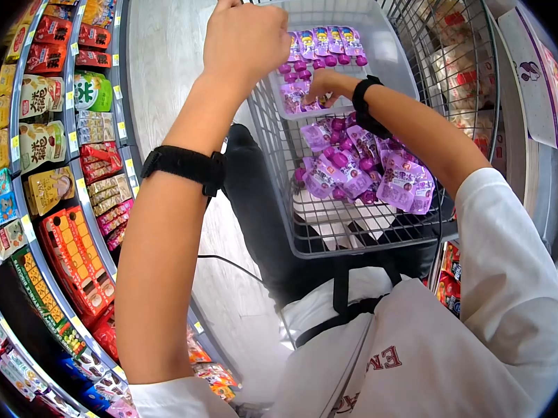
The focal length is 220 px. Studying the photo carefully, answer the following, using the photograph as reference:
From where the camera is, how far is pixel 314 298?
0.426 m

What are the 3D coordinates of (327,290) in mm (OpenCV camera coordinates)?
(102, 171, 425)

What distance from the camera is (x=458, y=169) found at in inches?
6.52

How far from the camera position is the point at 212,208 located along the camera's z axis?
1.063 m

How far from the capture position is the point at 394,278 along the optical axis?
0.419 meters

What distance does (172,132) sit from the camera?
152 mm

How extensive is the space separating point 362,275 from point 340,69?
52.8 cm

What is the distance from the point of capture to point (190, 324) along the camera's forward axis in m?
1.175

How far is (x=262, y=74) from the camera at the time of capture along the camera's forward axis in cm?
17.8

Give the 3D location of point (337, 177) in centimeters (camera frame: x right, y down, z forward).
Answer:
(12.4, -6.8, 44.6)

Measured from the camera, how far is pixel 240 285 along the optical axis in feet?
4.128

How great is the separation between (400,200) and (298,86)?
35.0 centimetres

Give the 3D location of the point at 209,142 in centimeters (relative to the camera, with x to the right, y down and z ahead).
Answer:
(-5.1, -5.0, 15.0)

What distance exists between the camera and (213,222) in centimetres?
109.8
